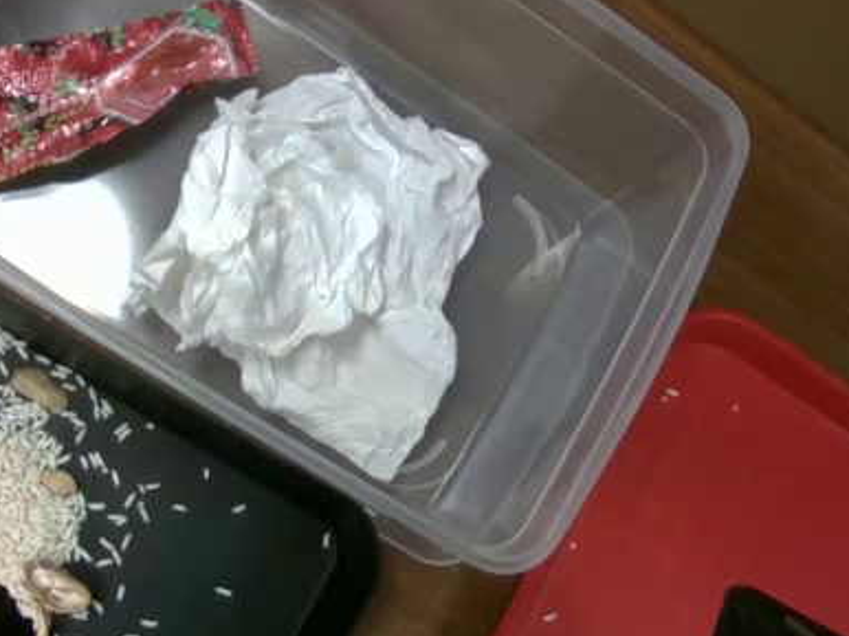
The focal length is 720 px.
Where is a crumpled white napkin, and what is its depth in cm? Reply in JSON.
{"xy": [309, 262], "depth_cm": 28.3}
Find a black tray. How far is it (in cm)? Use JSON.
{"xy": [221, 615], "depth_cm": 28.4}
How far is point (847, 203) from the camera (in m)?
0.380
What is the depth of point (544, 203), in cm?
33.8
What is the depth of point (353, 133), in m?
0.299
